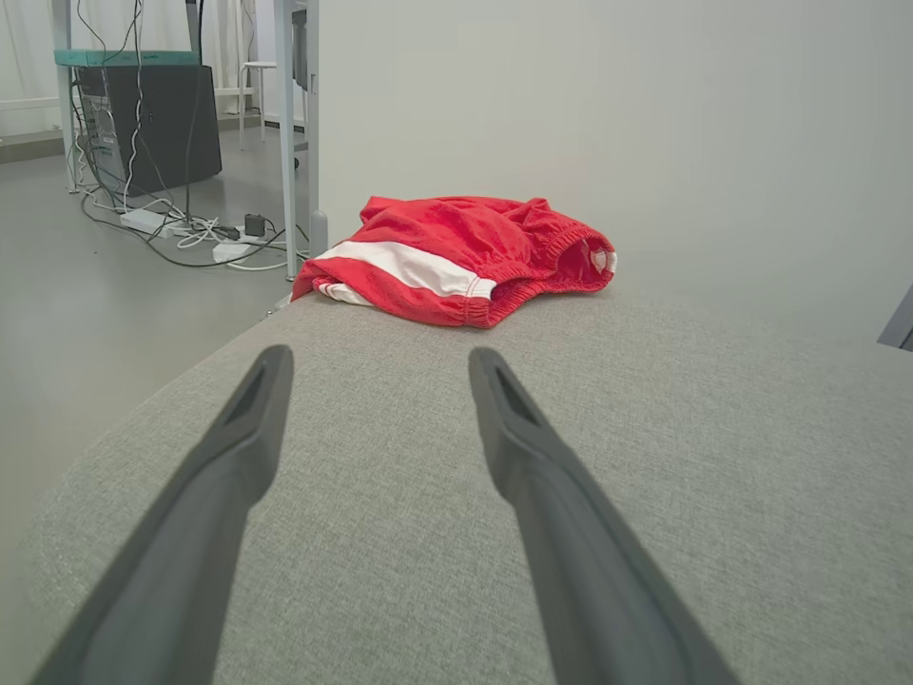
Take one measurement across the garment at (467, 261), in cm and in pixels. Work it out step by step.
Real size ≈ 27.7 cm
Edges: (317, 257), (614, 266)
Size in pixels = √((614 - 317)² + (266 - 257)²) = 297 px
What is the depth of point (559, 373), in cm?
31.9
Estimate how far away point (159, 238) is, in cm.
155.1
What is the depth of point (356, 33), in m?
0.833
